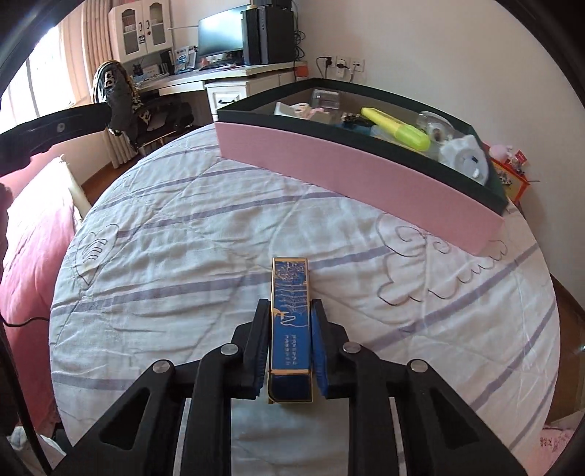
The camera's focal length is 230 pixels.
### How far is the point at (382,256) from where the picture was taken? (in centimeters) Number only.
15

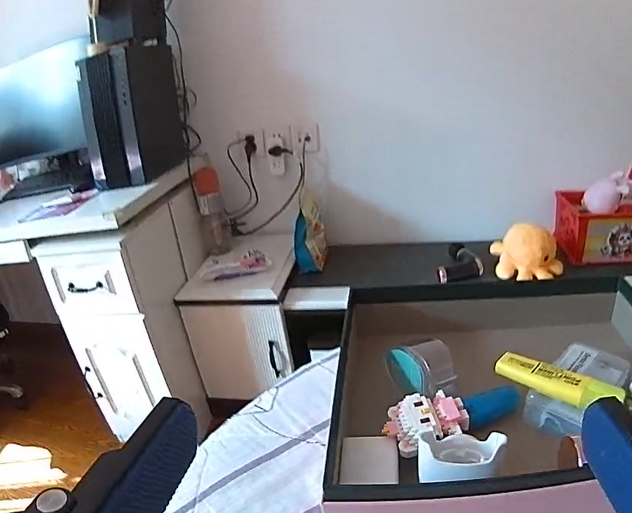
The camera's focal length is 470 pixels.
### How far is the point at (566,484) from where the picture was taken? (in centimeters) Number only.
22

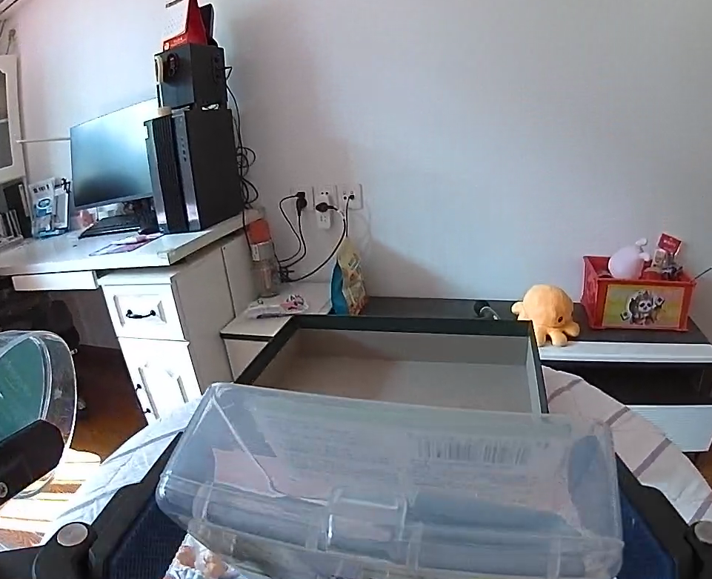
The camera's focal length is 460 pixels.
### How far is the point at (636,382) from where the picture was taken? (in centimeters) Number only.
110

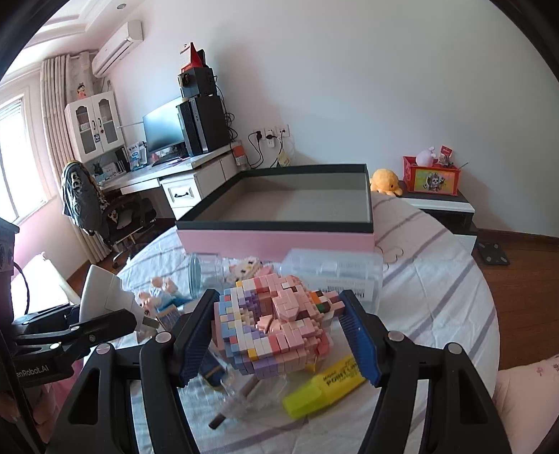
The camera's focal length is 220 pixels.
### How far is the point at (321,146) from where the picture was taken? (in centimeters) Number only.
135

